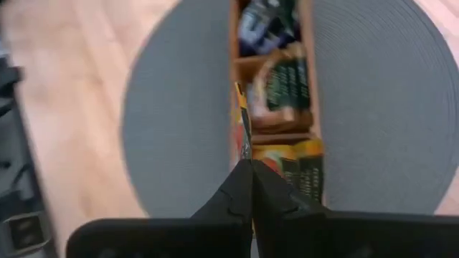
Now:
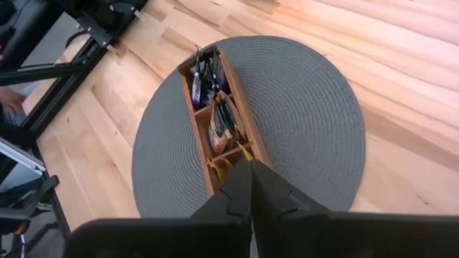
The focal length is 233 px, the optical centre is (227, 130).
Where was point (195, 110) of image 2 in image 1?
[239, 54]
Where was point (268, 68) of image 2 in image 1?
[356, 27]
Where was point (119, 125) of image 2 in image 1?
[117, 29]
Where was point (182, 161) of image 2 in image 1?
[194, 112]
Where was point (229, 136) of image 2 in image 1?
[290, 118]
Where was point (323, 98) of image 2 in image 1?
[420, 102]
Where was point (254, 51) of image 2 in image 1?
out of view
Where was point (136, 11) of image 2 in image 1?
out of view
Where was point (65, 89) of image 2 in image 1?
out of view
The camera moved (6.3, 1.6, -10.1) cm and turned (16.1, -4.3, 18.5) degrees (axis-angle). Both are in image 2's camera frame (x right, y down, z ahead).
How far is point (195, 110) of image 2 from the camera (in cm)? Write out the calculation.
Same point in image 1: (239, 54)
Lens distortion: small
With the camera's turn undone = (239, 54) rotated by (-16.1, 4.3, -18.5) degrees = (242, 118)
Shift in x = 242 - 195 = 47 px
Pixels from centre = 242 - 227 = 15 px
Depth = (focal length * move right - pixels from centre * move ahead) / shift = (233 * 6.3 - 15 * (-10.1)) / 47 = (1467.9 - (-151.5)) / 47 = 1619.4 / 47 = 34.5 cm
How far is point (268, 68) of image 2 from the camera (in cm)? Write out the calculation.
Same point in image 1: (356, 27)
Lens distortion: small
With the camera's turn undone = (356, 27) rotated by (-16.1, 4.3, -18.5) degrees = (338, 60)
Shift in x = 338 - 268 = 70 px
Pixels from centre = 338 - 227 = 111 px
Depth = (focal length * move right - pixels from centre * move ahead) / shift = (233 * 6.3 - 111 * (-10.1)) / 70 = (1467.9 - (-1121.1)) / 70 = 2589 / 70 = 37.0 cm
